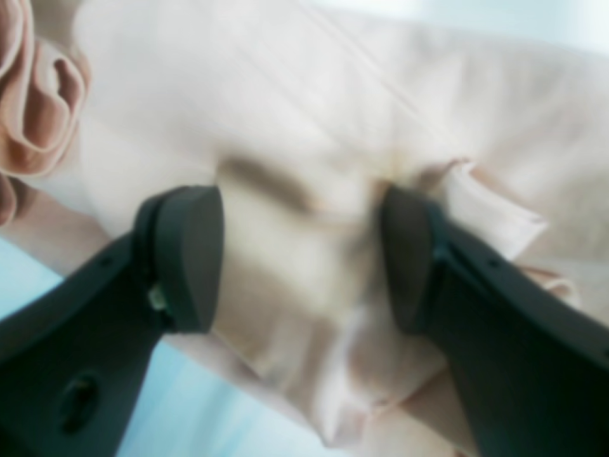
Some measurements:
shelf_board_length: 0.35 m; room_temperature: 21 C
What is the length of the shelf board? The shelf board is 0.35 m long.
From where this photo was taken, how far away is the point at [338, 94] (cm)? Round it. ~16 cm
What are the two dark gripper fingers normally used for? They are used for grasping and holding things.
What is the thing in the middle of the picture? It is a piece of crumpled, pale beige cloth.
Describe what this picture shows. A close, blurry view shows two dark gripper fingers over a crumpled, pale beige cloth lying on a light bluish-white surface.
